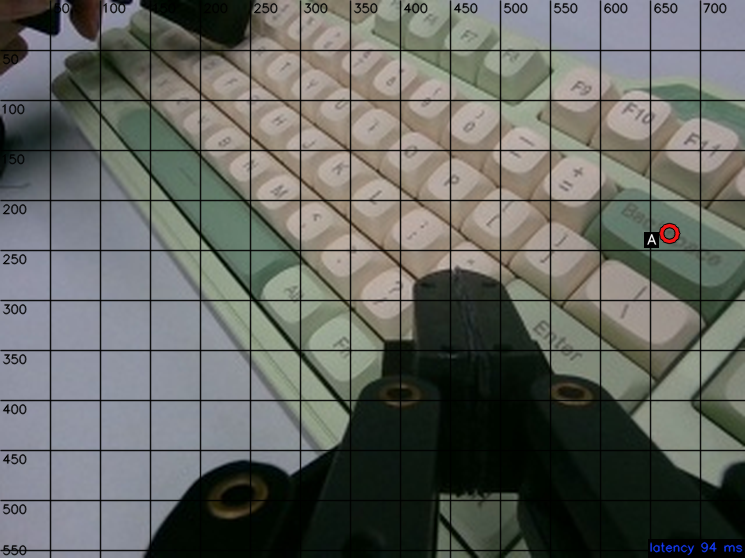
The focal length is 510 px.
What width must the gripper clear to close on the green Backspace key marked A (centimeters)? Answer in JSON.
{"estimate_cm": 1.7}
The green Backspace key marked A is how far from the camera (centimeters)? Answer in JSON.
{"estimate_cm": 12.3}
